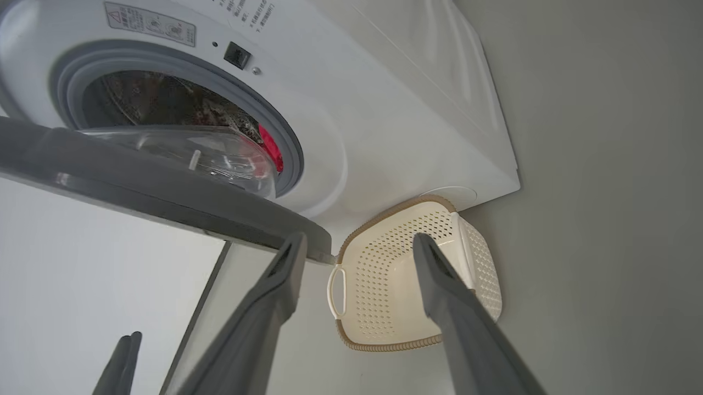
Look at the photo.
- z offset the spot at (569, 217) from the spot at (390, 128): 6 centimetres
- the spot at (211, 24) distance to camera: 24 centimetres
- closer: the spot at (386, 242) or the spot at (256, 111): the spot at (256, 111)
